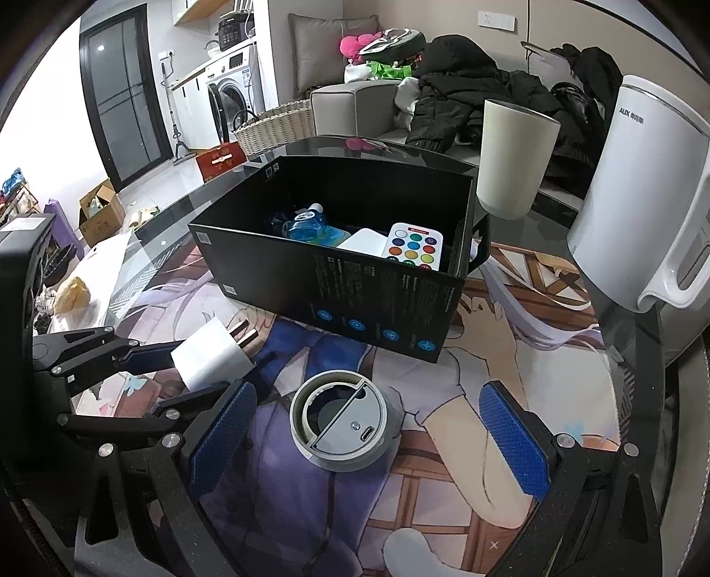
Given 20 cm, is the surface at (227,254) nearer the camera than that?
yes
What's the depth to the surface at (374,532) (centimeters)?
I'd estimate 10.2 cm.
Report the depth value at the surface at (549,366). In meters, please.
That's 0.156 m.
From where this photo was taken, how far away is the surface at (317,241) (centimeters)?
I'd estimate 20.3 cm.
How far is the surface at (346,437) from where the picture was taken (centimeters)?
Somewhere near 12.1 cm.
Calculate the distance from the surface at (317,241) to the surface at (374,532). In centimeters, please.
Around 19.7 cm.
